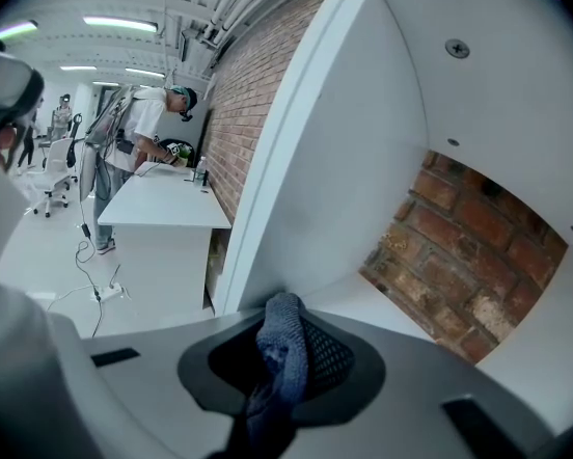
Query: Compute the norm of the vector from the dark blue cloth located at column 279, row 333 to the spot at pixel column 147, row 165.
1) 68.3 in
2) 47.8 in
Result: 1
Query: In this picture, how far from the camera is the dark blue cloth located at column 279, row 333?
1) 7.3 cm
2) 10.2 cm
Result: 1
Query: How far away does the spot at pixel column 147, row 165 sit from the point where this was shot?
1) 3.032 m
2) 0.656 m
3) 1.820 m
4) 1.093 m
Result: 4
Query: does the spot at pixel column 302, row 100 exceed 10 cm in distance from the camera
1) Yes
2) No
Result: 2
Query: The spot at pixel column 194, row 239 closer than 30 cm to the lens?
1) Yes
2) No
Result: 2
